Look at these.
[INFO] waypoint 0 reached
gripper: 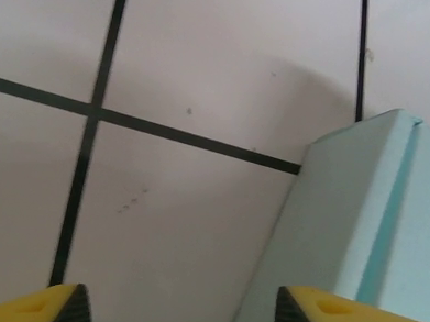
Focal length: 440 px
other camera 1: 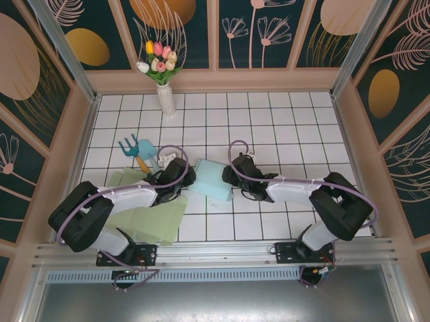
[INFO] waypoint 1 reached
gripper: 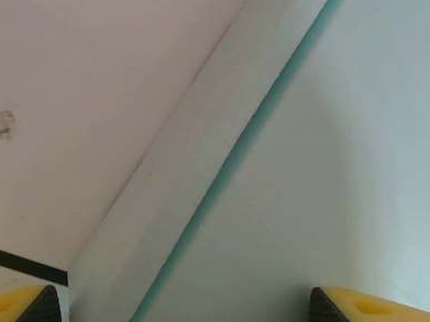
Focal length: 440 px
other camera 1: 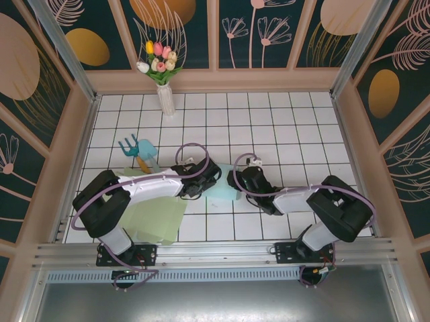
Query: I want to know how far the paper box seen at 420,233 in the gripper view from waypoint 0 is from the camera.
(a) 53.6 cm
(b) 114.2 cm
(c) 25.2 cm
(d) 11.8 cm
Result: d
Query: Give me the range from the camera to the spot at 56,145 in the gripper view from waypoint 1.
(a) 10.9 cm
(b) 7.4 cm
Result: a
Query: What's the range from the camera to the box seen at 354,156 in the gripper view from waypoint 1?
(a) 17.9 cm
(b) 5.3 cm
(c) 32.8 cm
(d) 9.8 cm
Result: d
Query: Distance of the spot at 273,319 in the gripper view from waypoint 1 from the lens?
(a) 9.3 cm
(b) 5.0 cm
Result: a
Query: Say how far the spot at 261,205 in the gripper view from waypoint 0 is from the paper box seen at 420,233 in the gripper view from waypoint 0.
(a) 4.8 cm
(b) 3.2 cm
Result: a
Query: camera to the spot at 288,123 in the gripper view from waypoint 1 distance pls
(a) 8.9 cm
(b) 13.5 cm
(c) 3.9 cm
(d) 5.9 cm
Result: a
